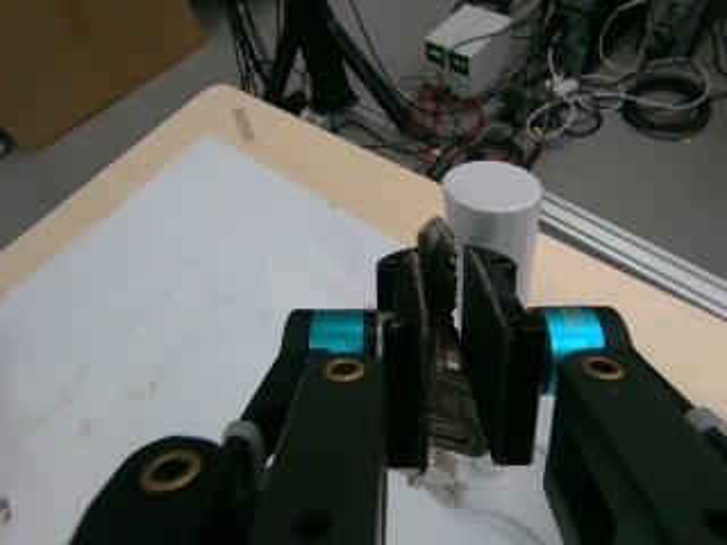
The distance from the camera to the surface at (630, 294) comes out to 1 ft.
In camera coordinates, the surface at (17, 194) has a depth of 5 ft.
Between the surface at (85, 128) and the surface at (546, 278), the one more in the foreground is the surface at (546, 278).
